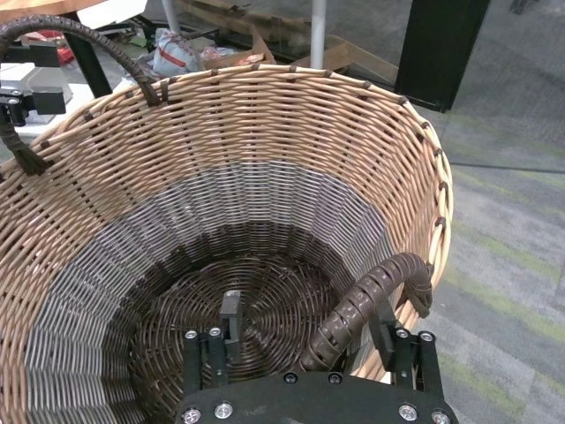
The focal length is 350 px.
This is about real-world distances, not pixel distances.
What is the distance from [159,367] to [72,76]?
2467mm

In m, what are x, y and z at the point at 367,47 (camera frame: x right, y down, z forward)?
(0.533, -1.042, 2.165)

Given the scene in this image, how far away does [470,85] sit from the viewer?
1665 mm

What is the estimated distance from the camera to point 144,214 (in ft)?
1.375

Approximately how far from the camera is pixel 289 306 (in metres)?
0.479

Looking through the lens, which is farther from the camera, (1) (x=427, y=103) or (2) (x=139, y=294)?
(1) (x=427, y=103)

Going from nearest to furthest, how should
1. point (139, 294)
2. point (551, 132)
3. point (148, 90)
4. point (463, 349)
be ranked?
point (148, 90) → point (139, 294) → point (463, 349) → point (551, 132)

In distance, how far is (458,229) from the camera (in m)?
1.280

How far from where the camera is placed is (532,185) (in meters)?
1.400

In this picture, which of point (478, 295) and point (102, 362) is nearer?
point (102, 362)

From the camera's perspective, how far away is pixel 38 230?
333 millimetres

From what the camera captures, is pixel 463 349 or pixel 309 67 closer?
pixel 463 349

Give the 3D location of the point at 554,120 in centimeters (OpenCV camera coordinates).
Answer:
(112.9, -38.7, 142.9)

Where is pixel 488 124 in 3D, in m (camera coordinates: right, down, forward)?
(0.951, -0.414, 1.592)

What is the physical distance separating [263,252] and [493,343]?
0.872m

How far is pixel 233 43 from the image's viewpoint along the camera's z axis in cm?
239.6

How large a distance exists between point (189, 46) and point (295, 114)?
6.280 feet

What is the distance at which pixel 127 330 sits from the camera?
442 millimetres

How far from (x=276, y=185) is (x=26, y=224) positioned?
27.2 cm

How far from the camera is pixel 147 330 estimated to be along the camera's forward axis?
454 millimetres

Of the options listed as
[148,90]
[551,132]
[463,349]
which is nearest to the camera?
[148,90]

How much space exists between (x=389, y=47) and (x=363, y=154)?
2.088 meters

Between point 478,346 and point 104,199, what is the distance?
1.072 m
